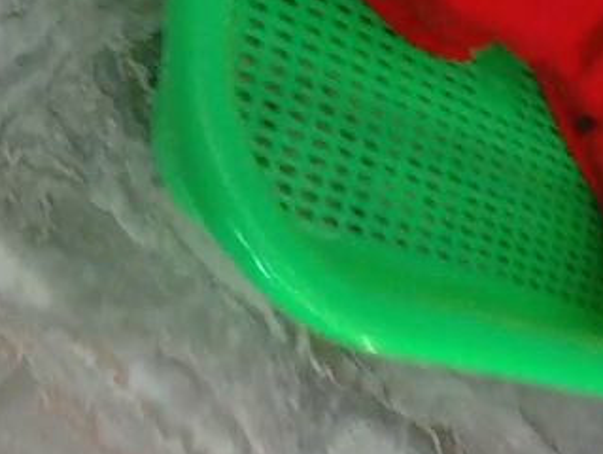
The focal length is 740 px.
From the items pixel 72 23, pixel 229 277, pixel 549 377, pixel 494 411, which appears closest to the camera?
pixel 549 377

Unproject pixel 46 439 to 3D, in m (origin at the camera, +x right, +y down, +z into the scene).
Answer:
(-0.078, 0.065, 0.216)

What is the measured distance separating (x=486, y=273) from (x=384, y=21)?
4.47 inches

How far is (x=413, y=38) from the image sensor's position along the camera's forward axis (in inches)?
11.86

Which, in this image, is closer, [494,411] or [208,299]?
[208,299]

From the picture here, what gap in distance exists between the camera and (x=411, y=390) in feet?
0.993

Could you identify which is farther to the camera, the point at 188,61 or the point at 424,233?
the point at 424,233

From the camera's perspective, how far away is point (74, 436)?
0.221 m

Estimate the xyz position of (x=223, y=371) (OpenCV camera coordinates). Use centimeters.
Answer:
(-2.7, 5.0, 25.4)

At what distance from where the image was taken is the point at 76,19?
233 mm

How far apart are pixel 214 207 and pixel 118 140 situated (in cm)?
9.5

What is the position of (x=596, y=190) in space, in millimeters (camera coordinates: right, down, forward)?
(140, -17, 367)

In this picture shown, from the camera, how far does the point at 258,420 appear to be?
0.852 feet

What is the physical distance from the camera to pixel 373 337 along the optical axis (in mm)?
169

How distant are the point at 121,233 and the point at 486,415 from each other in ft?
0.606

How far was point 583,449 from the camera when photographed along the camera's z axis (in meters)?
0.364

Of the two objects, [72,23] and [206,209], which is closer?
[206,209]

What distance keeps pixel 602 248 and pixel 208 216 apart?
0.278 m

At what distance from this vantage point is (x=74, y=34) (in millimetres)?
233

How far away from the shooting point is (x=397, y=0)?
284mm

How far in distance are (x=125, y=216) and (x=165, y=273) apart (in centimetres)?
2.3

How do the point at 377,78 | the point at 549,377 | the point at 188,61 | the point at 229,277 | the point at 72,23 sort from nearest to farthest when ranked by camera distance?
the point at 188,61
the point at 549,377
the point at 72,23
the point at 229,277
the point at 377,78

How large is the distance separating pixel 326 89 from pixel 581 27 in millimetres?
97
